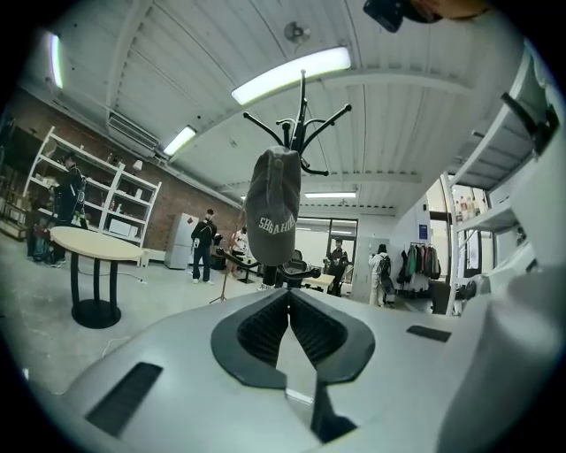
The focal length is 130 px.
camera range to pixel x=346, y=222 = 300 cm.
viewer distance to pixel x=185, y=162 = 223 cm.
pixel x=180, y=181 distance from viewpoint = 248 cm.
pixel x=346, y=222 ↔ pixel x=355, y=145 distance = 193 cm.
